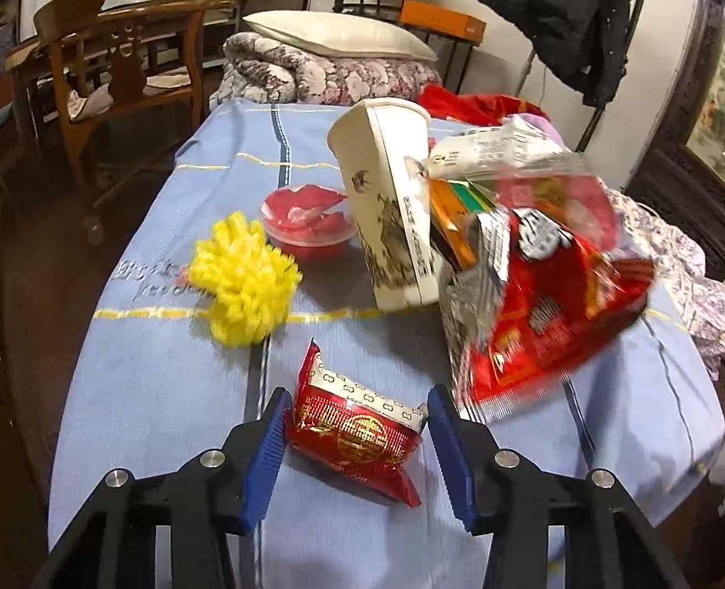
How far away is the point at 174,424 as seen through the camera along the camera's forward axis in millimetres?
116

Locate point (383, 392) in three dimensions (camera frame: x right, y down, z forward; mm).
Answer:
(9, 43, 144)

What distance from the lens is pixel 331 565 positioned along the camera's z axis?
91 millimetres

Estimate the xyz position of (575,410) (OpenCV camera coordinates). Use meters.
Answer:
(0.117, 0.062, 0.149)

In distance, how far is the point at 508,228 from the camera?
0.371 feet

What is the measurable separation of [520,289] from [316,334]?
0.094m

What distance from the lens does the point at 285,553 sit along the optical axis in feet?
0.299

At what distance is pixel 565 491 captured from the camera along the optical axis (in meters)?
0.061

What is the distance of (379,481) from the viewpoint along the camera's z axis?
105 mm

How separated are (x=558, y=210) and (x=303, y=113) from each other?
1.093 ft

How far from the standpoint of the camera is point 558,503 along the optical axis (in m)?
0.058

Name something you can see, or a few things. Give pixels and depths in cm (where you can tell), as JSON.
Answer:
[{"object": "yellow pompom", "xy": [246, 281], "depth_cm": 12.4}, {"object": "red snack bag", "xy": [550, 309], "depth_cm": 12.8}, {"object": "blue bed cover", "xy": [154, 397], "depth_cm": 12.1}, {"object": "red plastic tub", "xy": [306, 223], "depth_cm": 17.0}, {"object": "paper cup", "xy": [391, 201], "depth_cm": 12.2}, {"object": "wooden chair", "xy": [103, 69]}]

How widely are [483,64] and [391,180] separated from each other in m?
1.725

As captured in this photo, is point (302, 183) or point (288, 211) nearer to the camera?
point (288, 211)

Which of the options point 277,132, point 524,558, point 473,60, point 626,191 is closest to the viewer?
point 524,558

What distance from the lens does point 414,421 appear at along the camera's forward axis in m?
0.108

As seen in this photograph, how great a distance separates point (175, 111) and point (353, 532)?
2.224 metres

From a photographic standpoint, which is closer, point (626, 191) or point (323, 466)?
point (323, 466)
